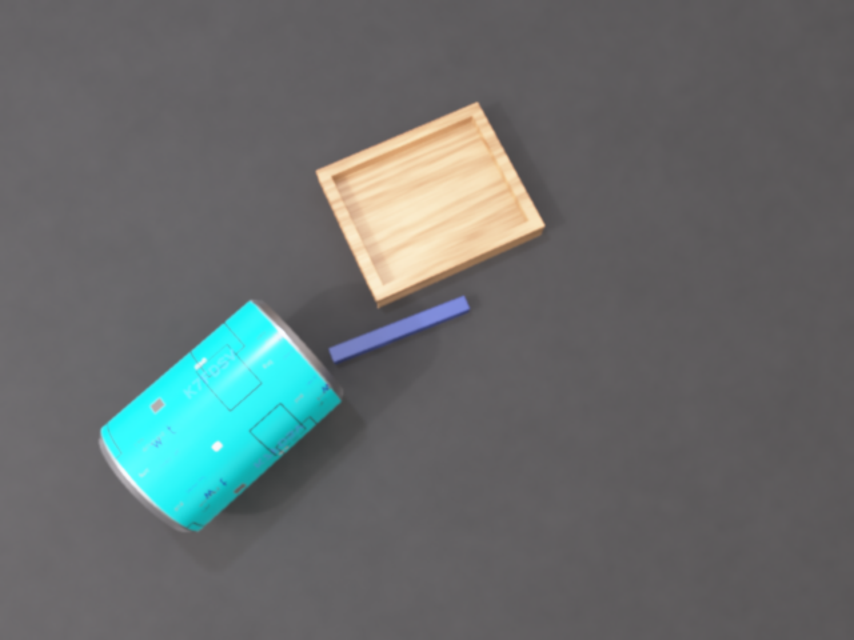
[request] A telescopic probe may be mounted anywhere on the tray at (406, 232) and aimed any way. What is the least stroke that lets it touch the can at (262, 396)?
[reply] Roughly 5.1 cm.
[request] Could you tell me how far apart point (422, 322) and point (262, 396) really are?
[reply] Roughly 11.5 cm.
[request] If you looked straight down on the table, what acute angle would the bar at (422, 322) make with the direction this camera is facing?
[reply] Roughly 69°.
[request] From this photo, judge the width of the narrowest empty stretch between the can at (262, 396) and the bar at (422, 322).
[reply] Roughly 0.8 cm.
